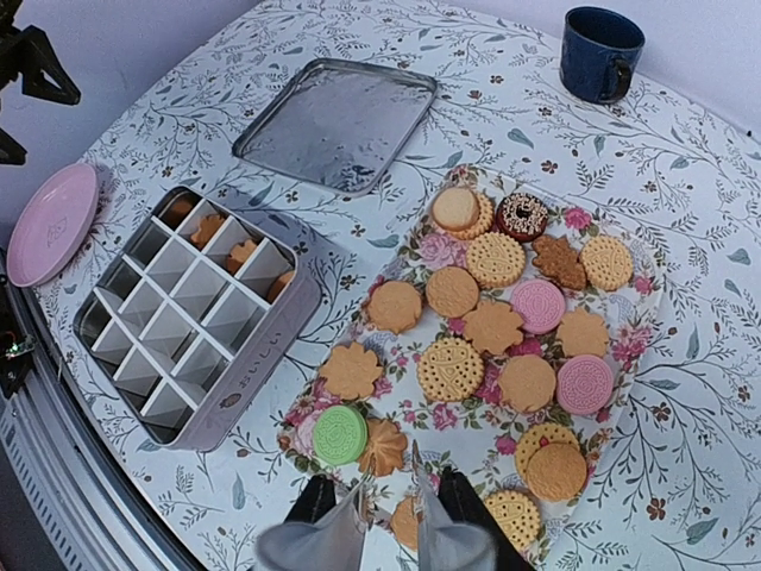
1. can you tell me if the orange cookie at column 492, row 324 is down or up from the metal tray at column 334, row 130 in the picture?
down
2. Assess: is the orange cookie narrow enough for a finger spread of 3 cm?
no
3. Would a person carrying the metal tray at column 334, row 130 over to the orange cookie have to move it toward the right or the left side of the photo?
right
